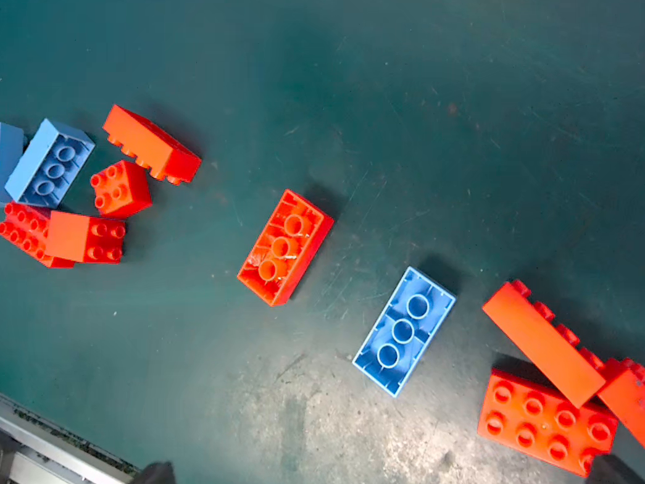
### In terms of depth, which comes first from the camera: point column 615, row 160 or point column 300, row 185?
Point column 615, row 160.

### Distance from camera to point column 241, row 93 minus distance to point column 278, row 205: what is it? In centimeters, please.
~4.4 centimetres.

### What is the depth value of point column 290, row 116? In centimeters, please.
~29.9 centimetres.

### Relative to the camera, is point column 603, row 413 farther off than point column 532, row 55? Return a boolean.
False

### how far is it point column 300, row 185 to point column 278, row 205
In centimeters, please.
~2.9 centimetres.

